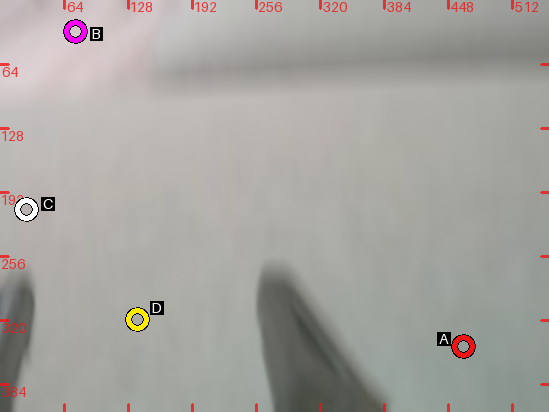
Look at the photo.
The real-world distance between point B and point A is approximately 181 cm.
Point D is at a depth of 18 cm.
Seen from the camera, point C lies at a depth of 24 cm.
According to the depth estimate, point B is 174 cm from the camera.
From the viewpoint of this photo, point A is 17 cm away.
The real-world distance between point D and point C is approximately 9 cm.
